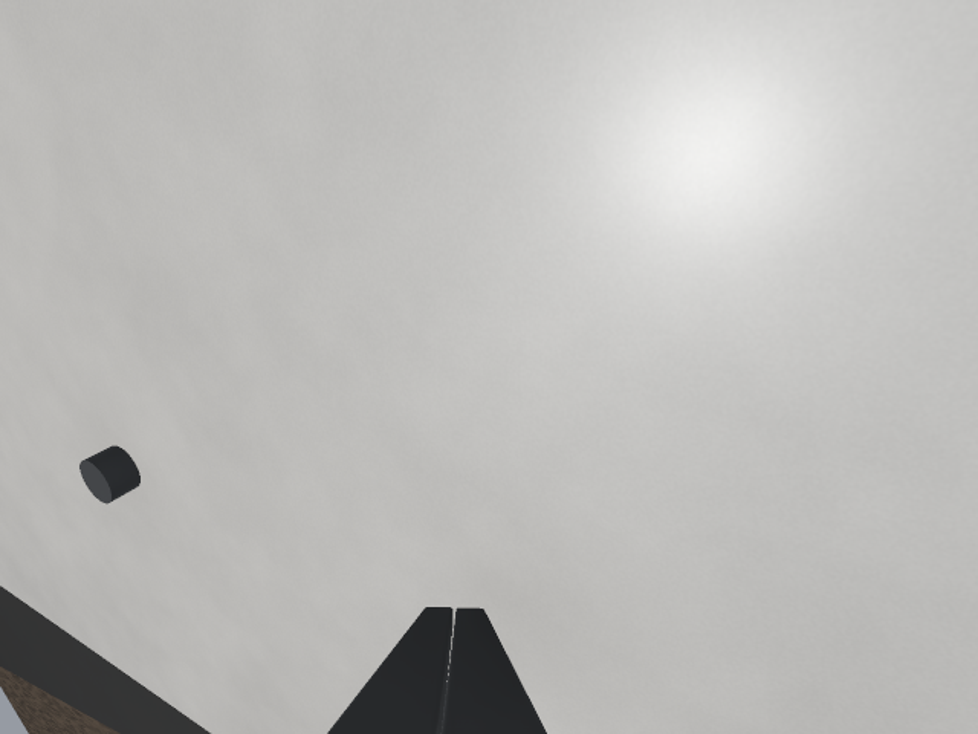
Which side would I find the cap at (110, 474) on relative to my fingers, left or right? Left
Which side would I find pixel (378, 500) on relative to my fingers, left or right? Left
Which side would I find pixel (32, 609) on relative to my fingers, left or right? Left
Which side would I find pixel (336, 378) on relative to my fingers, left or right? Left
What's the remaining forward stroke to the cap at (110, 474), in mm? 67 mm
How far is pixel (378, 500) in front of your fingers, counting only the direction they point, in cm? 1.5 cm
